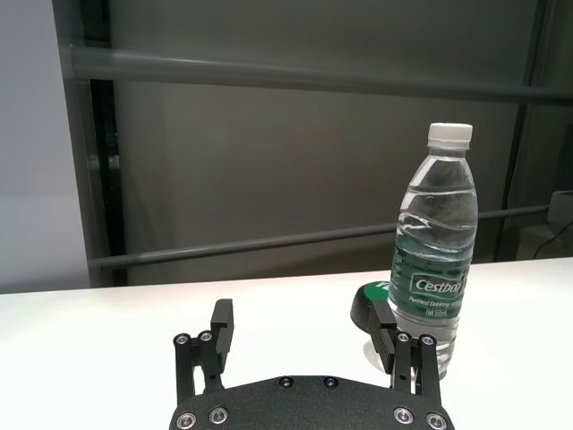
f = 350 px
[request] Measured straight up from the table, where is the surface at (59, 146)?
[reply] around 0.185m
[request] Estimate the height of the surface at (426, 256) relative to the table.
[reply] around 0.122m
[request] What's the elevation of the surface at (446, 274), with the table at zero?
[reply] around 0.109m
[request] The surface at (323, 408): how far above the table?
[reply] around 0.147m
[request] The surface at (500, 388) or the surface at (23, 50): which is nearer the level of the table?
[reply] the surface at (500, 388)
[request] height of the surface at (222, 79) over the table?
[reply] around 0.292m
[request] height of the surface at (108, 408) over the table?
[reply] around 0.000m
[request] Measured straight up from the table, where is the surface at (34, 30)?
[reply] around 0.313m
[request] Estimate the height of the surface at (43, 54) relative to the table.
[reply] around 0.288m
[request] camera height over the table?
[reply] around 0.224m
